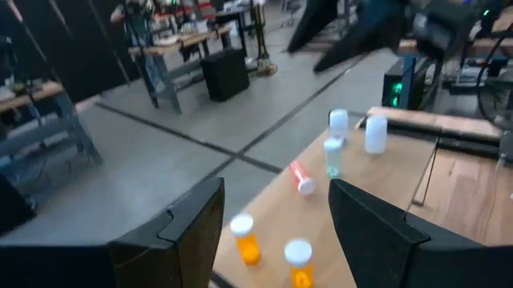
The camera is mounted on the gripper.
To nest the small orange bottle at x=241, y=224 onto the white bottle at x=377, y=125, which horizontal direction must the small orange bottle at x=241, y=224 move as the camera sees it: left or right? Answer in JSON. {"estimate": "right"}
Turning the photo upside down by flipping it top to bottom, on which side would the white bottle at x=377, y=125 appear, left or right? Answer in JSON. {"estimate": "right"}
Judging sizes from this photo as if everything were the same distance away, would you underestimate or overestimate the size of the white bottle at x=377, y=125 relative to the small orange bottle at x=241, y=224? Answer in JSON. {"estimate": "underestimate"}
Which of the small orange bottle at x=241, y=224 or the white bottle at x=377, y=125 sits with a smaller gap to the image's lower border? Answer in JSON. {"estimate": "the small orange bottle"}
